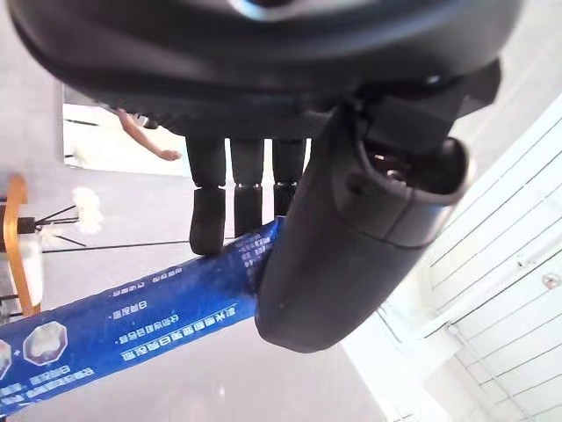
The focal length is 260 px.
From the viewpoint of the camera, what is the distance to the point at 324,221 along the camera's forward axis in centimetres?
6.1

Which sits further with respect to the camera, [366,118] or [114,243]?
[114,243]

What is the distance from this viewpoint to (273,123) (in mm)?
84

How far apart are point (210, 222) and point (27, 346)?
0.248 feet

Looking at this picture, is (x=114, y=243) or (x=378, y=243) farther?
(x=114, y=243)

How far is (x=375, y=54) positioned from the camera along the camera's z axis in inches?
1.70

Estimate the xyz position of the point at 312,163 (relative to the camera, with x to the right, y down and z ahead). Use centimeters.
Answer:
(0.7, -1.3, 6.4)

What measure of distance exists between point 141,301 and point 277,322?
54 mm

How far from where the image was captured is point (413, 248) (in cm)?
6.0

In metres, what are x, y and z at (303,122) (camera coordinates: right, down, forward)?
(0.007, -0.031, 0.087)

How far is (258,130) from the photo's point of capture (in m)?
0.090

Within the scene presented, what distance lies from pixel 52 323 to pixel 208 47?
0.109 metres

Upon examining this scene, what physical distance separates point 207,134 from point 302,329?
7.1 centimetres

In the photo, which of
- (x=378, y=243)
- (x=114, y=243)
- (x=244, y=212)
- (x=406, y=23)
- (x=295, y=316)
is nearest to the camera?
(x=406, y=23)

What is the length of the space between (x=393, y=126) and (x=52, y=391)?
5.34 inches

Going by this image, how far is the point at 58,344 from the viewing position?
0.091 m

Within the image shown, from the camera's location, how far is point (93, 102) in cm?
38.4

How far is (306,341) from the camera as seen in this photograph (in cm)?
8.7

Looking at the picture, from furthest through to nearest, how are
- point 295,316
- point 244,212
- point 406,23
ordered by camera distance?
point 244,212
point 295,316
point 406,23

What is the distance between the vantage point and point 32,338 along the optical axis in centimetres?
9.1

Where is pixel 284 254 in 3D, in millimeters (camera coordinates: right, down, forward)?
(0, 10, 77)

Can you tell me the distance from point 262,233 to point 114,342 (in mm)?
70

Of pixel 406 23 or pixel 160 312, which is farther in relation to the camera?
pixel 160 312
